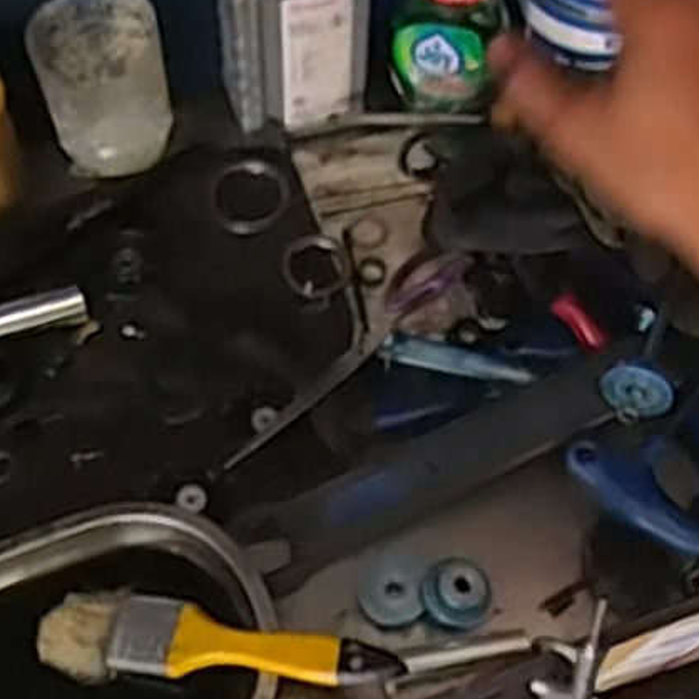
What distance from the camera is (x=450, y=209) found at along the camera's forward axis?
0.71m

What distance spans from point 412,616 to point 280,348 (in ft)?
0.56

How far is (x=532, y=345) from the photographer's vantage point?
26.66 inches

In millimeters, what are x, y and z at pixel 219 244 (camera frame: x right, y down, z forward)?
(-76, -61, 716)

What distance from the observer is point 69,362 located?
0.68 m

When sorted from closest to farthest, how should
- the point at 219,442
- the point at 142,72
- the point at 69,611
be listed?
the point at 69,611
the point at 219,442
the point at 142,72

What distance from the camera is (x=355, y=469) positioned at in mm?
628

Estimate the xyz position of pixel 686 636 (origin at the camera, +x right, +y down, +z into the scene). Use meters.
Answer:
(0.284, 0.241, 0.983)

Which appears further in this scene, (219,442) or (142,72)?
(142,72)

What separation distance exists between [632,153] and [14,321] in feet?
1.20

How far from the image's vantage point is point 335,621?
60.6cm

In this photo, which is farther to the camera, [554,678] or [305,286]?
[305,286]

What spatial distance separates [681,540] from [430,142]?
290mm

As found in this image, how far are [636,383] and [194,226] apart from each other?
0.28 metres

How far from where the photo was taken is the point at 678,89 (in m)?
0.45

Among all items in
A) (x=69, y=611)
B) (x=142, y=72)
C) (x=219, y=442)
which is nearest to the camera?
(x=69, y=611)

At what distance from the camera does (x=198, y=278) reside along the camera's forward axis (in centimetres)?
70.2

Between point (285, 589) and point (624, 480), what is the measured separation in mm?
185

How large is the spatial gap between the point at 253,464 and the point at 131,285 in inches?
5.36

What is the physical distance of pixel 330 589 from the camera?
614 millimetres

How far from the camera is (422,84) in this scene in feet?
2.43

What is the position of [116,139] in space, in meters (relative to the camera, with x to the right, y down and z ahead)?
(-0.139, -0.125, 0.731)
